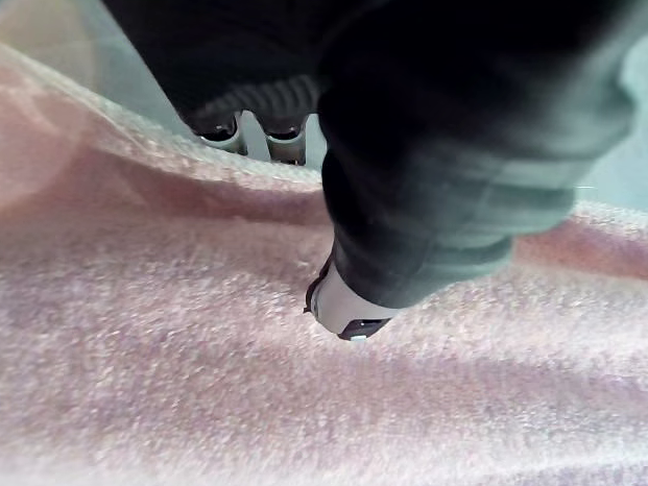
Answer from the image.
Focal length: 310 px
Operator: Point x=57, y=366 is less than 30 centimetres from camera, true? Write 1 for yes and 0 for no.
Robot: 1
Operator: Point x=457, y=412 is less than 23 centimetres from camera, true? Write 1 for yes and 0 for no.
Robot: 1
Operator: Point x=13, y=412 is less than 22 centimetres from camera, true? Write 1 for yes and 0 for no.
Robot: 1
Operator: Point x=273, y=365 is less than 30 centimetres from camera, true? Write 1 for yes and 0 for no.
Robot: 1
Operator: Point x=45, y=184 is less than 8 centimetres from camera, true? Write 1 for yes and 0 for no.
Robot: 0
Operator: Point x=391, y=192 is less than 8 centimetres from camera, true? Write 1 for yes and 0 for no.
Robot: 1
